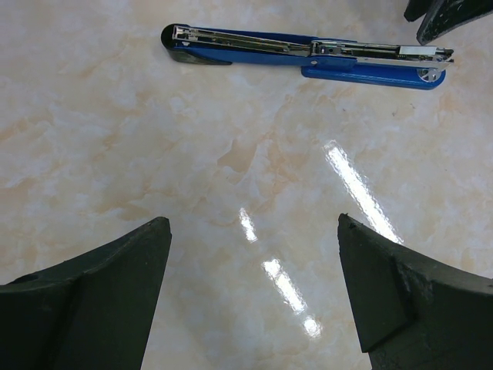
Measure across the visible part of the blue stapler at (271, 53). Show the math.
True size ≈ 27.6 cm
Edges: (163, 44), (443, 69)
Size in the image = √((443 − 163)² + (69 − 44)²) = 281 px
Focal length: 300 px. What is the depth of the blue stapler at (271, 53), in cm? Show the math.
Depth = focal length × true size / size in the image = 300 × 27.6 / 281 = 29.5 cm
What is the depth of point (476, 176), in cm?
31.4
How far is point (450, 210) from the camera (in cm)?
30.8
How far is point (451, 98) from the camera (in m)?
0.320
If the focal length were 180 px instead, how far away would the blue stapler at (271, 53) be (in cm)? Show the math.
Depth = focal length × true size / size in the image = 180 × 27.6 / 281 = 17.7 cm
